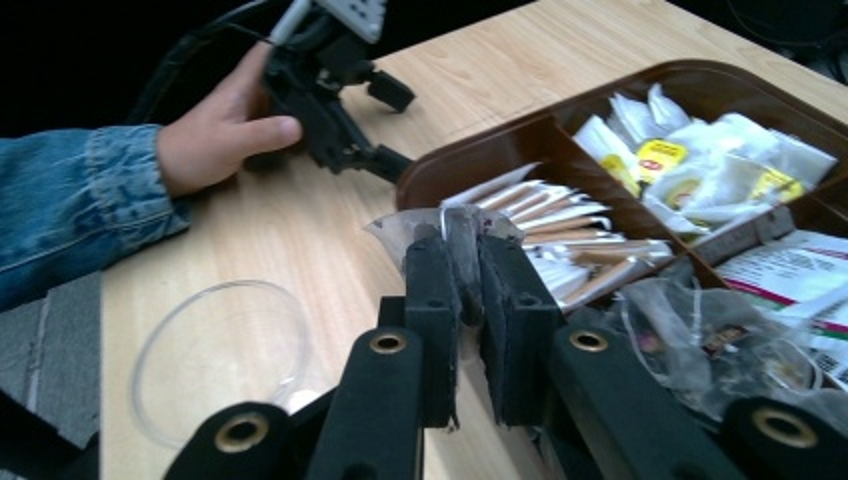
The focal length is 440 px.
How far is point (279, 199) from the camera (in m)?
0.351
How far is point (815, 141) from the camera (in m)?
0.260
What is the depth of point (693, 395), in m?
0.181
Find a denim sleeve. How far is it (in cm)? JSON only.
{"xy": [87, 207], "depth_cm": 28.6}
